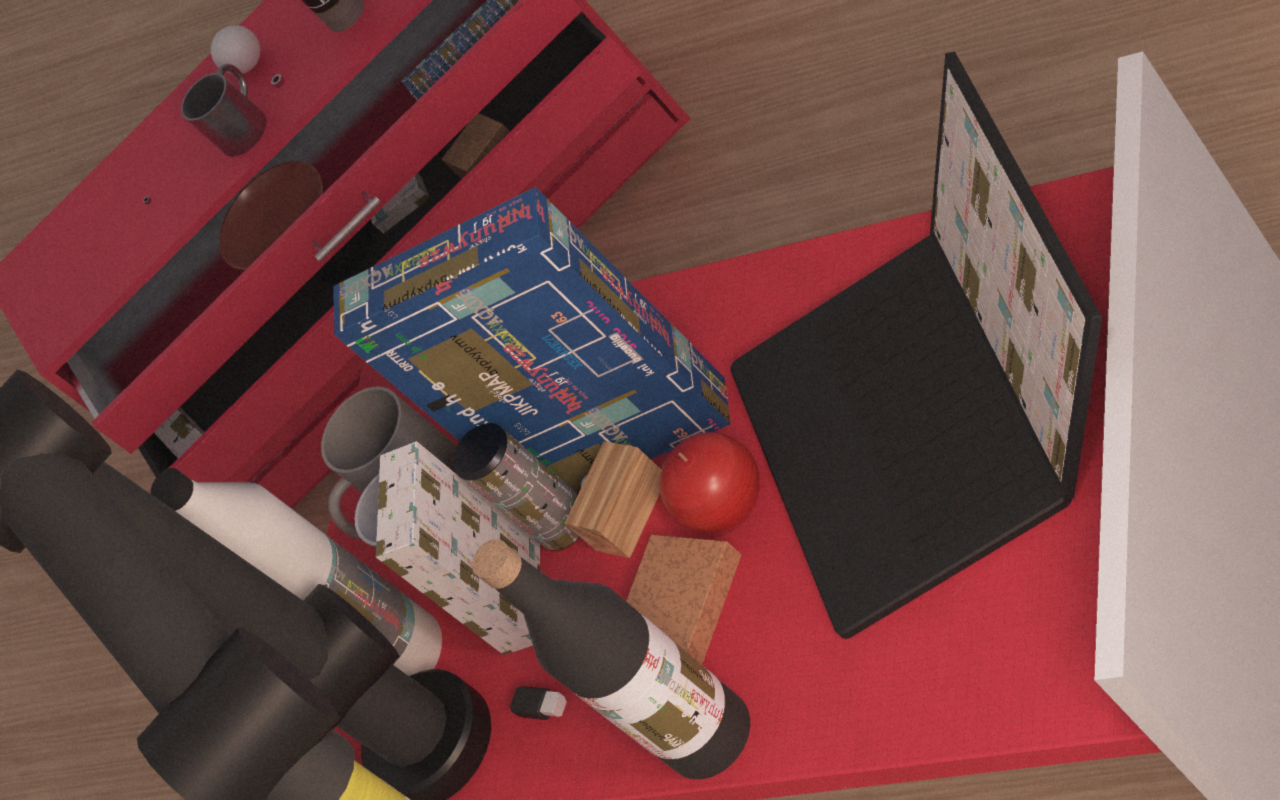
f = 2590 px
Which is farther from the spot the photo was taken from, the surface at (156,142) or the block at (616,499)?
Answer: the surface at (156,142)
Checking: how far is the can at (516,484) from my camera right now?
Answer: approx. 6.9 feet
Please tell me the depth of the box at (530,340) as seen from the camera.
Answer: approx. 6.7 feet
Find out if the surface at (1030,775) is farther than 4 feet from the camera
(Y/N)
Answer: Y
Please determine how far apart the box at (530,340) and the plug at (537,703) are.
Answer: approx. 1.0 feet
